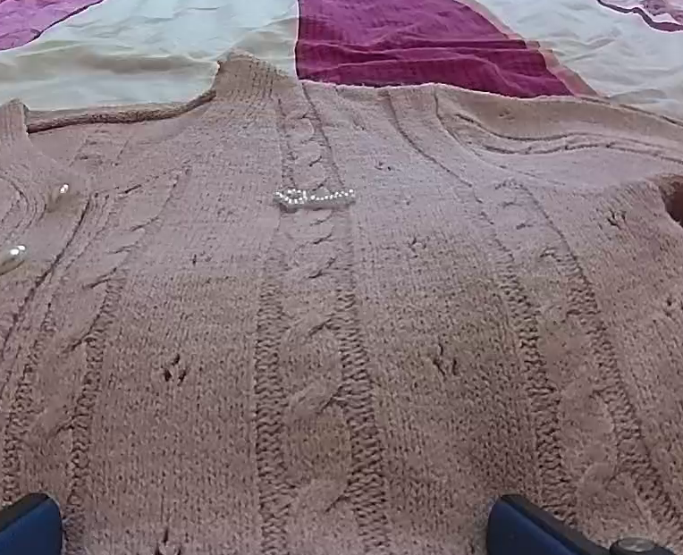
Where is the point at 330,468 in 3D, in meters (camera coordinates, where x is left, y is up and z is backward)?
(0.002, -0.042, -0.142)

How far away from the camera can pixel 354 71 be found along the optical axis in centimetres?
44.7

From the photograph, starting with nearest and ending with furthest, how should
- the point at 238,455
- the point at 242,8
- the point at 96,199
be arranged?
the point at 238,455
the point at 96,199
the point at 242,8

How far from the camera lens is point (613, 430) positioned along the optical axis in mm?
142

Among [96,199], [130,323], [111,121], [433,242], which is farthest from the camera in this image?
[111,121]

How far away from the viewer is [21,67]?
1.625 feet

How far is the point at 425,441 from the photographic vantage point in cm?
14.6

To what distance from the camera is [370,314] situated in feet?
0.592

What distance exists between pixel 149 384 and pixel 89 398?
1.6 cm

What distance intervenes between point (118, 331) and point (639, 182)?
18.3 centimetres

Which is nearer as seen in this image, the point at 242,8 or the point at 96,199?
the point at 96,199

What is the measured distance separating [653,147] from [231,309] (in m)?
0.244

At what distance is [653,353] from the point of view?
0.519 ft

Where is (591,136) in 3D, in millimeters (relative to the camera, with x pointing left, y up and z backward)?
(-131, 75, -328)

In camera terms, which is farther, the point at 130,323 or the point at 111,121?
the point at 111,121

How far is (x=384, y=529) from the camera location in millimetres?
131

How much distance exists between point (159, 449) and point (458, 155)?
0.752ft

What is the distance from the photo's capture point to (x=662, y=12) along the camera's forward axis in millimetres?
681

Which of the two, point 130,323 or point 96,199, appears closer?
point 130,323

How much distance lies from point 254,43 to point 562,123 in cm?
27.3

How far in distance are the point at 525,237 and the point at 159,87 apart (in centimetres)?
32.6

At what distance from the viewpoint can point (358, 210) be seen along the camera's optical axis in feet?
0.849

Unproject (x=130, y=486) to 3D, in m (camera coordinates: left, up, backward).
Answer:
(0.046, -0.046, -0.137)
